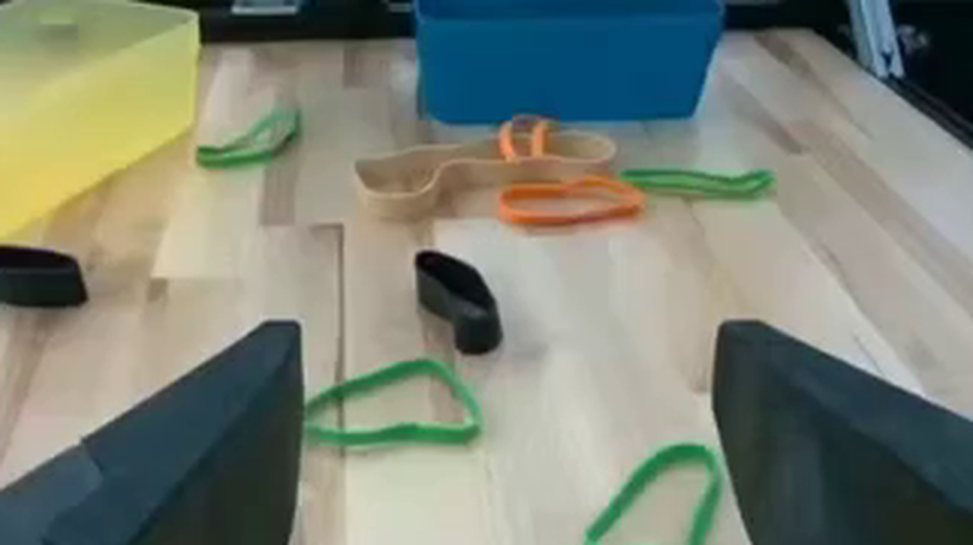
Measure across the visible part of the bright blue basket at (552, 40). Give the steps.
Real size ≈ 17.8 cm
Opposite edges: (420, 43), (715, 43)
Size in pixels = 715 - 420 = 295 px
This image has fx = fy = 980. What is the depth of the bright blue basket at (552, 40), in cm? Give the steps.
Distance from the camera = focal length * real size / size in pixels = 980 * 17.8 / 295 = 59.1 cm
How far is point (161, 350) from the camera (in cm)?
39.7
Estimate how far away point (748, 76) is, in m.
0.670
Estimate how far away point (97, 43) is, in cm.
61.0
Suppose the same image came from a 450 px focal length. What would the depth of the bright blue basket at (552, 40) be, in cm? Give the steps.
Distance from the camera = focal length * real size / size in pixels = 450 * 17.8 / 295 = 27.2 cm
